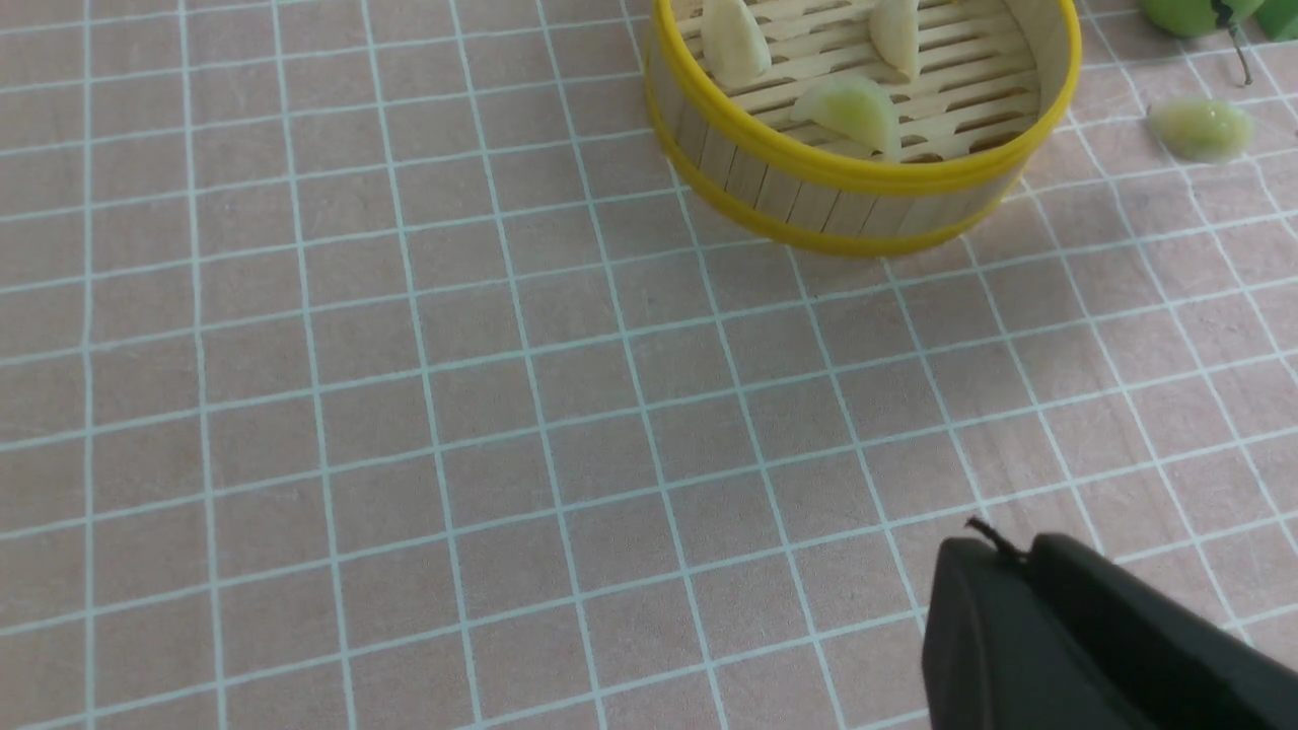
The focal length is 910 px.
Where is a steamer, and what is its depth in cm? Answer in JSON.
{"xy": [862, 172], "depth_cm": 43.0}
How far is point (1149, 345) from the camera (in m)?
0.495
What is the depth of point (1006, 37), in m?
0.507
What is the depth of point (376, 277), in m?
0.456
